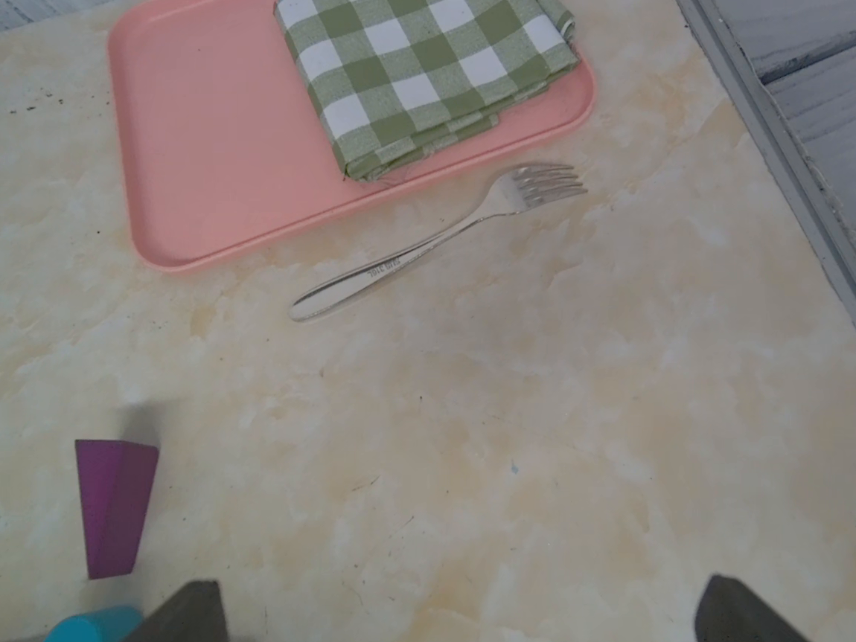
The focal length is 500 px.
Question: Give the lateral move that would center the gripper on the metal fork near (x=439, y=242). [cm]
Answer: left 1.8cm

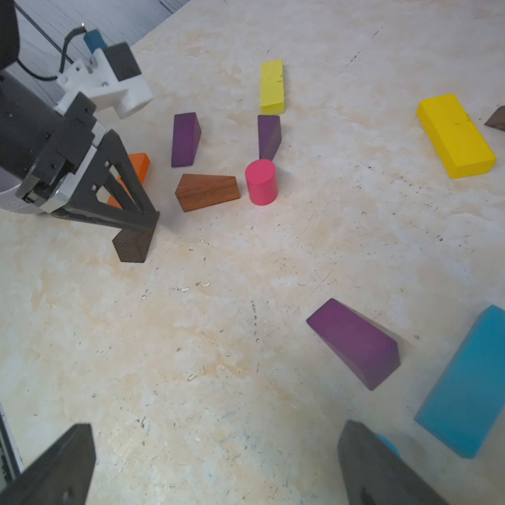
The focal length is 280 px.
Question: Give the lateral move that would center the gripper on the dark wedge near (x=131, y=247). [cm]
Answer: left 9.1cm

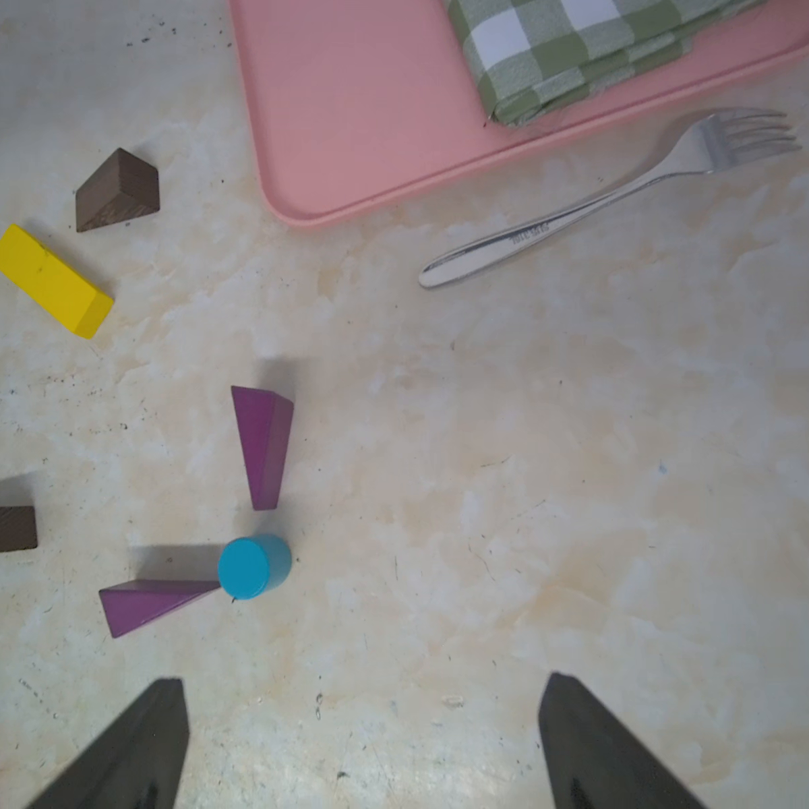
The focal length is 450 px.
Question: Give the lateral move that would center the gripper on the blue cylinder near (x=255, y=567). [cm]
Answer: left 5.8cm

